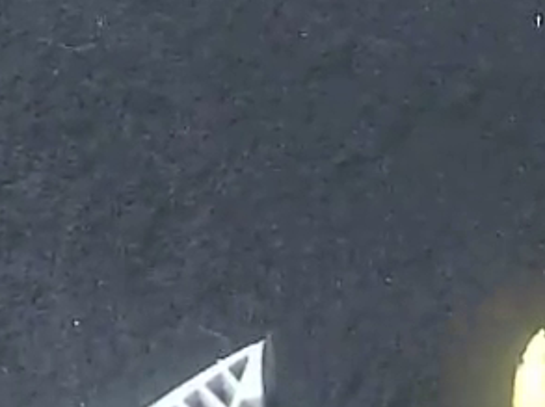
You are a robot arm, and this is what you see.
Tell me the distance from the viewpoint to the spot at (395, 246). (in centimetres)
21.7 centimeters
Please compute the straight-line distance between the spot at (330, 170) and the spot at (270, 251). (in centimetres)
3.1 centimeters
Of the spot at (493, 275) and the spot at (296, 114), is the latter farther from the camera? (yes/no)
yes
Quick one: depth of the spot at (105, 97) in centimetres?
25.1 centimeters
Estimate how far from the lens the spot at (270, 251) is. (in centimetres)
21.7 centimeters
what depth is the spot at (170, 54) at
(in centimetres)
26.0 centimeters
